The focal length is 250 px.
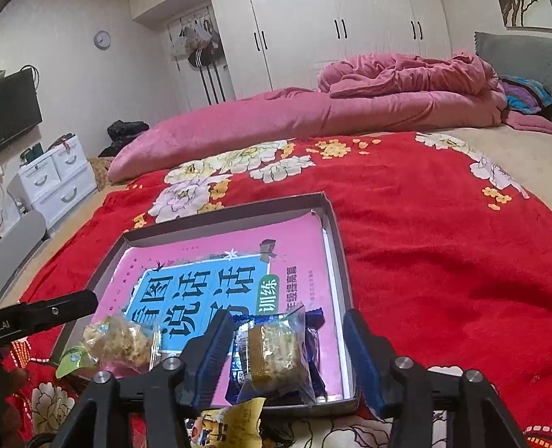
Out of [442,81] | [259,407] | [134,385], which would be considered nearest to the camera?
[134,385]

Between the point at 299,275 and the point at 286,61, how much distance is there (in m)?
2.577

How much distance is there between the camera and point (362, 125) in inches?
23.10

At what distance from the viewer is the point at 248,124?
0.627 m

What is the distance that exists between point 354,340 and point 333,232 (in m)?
0.157

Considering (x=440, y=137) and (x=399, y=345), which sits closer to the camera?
(x=399, y=345)

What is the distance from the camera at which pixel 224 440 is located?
0.279ft

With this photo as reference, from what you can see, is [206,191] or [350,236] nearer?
[350,236]

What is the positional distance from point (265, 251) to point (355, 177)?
16.6 cm

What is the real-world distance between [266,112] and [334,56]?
205.6 cm

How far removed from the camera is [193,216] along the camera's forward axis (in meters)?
0.318

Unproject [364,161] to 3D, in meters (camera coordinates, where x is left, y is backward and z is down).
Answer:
(-0.142, -0.380, -0.104)

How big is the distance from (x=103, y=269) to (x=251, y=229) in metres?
0.217

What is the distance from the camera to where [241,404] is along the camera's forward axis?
103 mm

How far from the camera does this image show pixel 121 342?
0.549 ft

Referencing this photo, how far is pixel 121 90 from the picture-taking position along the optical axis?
6.465ft

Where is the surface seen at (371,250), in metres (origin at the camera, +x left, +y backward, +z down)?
(-0.089, -0.220, 0.024)

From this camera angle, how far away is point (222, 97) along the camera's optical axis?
9.832ft

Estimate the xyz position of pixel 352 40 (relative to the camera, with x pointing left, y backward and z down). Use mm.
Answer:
(-712, -1912, -1865)

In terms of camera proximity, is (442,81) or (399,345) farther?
(442,81)

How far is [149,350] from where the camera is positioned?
0.552ft

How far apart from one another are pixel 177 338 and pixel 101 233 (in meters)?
0.365

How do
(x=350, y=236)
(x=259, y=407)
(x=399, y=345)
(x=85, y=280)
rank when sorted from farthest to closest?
(x=85, y=280), (x=350, y=236), (x=399, y=345), (x=259, y=407)
